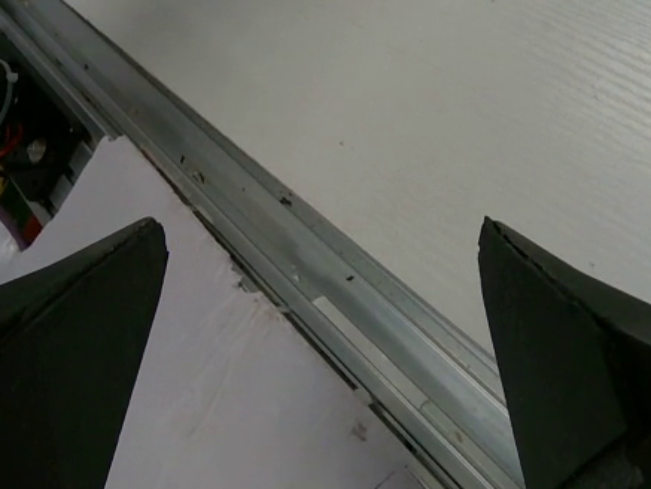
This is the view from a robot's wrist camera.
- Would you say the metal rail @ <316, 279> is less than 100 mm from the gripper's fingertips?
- No.
